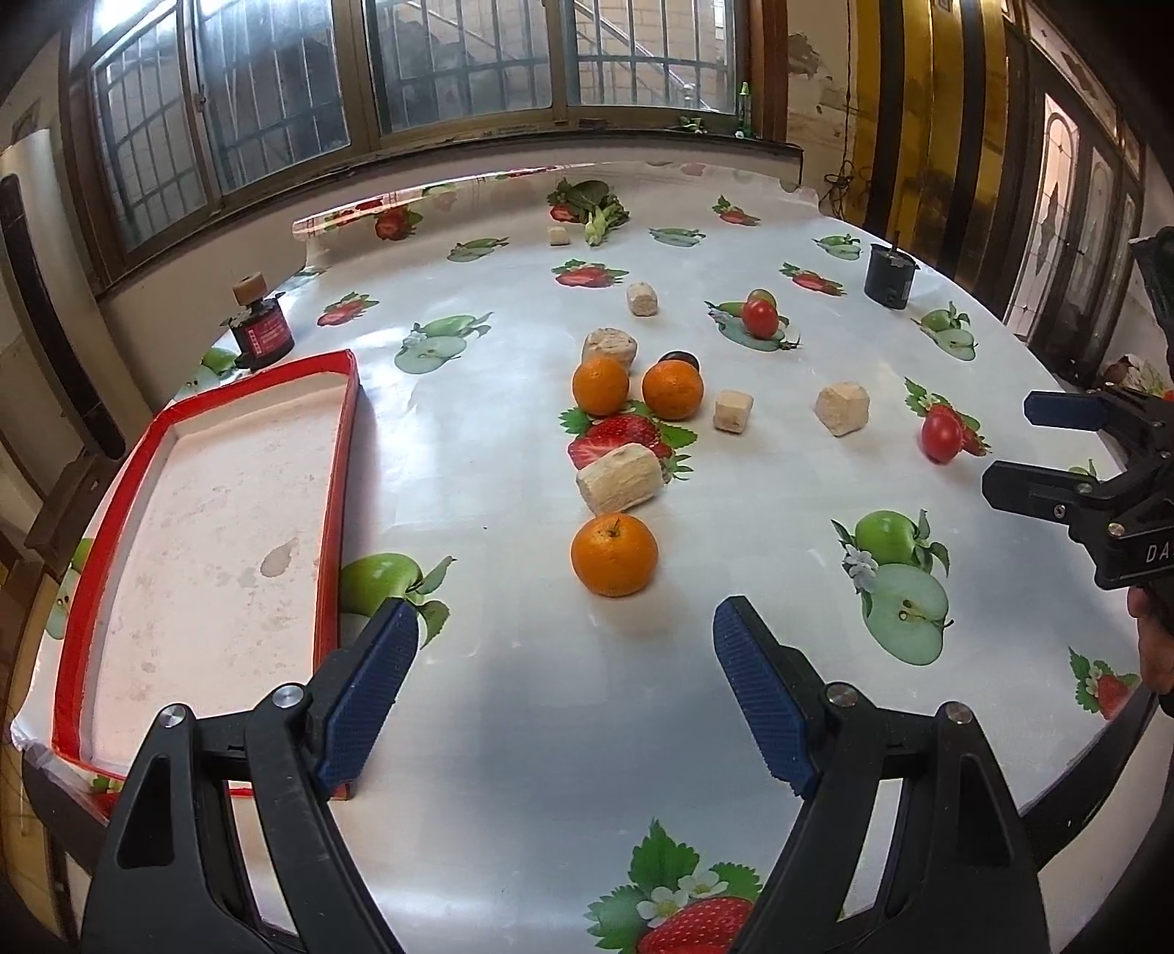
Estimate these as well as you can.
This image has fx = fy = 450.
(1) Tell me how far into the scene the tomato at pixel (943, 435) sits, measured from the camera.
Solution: 21.4 cm
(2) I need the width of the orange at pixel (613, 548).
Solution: 3.5 cm
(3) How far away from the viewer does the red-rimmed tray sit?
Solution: 18.3 cm
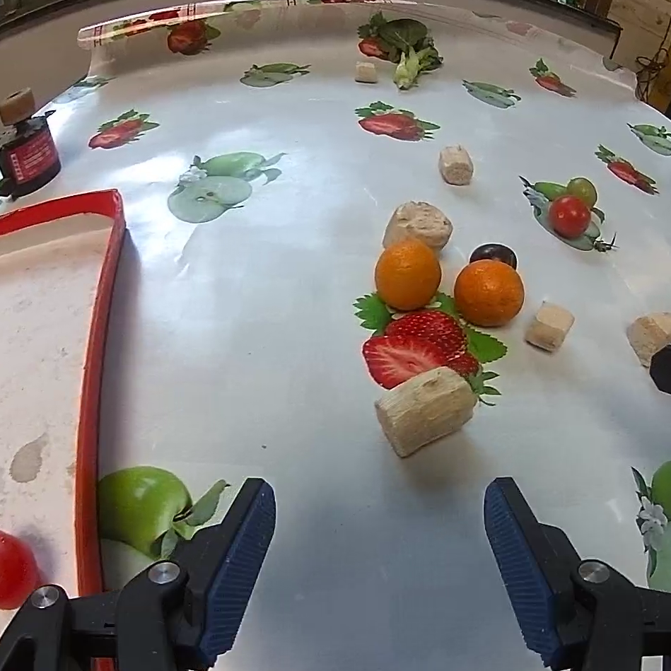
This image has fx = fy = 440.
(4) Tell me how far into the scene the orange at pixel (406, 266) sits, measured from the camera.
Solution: 20.7 cm
